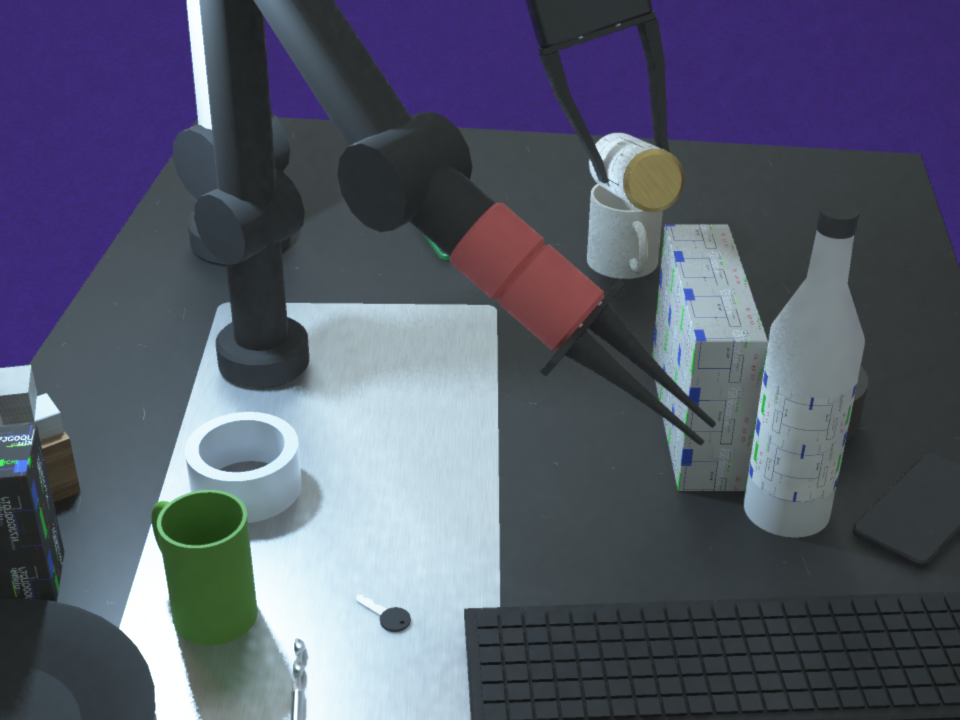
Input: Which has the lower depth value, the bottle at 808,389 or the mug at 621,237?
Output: The bottle.
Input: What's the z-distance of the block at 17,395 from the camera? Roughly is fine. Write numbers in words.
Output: Four feet.
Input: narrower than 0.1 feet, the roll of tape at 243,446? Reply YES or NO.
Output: NO.
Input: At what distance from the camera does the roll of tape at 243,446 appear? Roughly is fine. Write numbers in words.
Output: Four feet.
